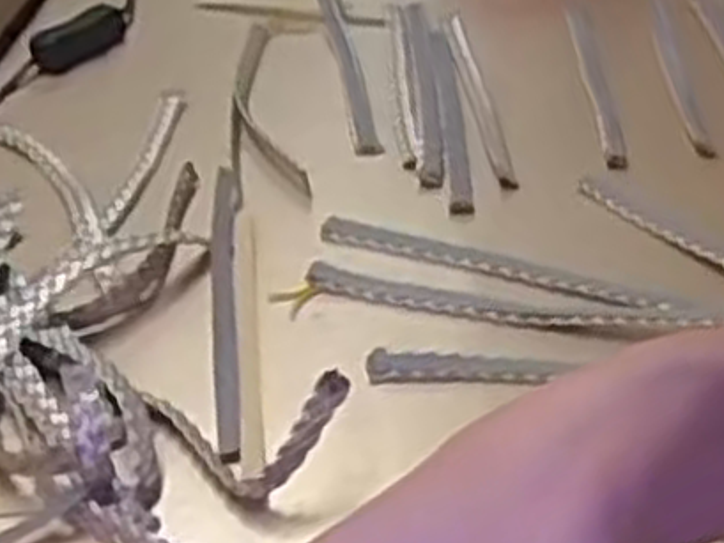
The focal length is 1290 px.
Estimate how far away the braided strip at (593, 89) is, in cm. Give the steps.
Opposite edges: (575, 7), (621, 170)
True span: about 9.6 cm
Span in the image = sqrt((621 - 575)^2 + (170 - 7)^2) = 169 px
Distance = focal length * true span / span in the image = 1290 * 9.6 / 169 = 73.3 cm
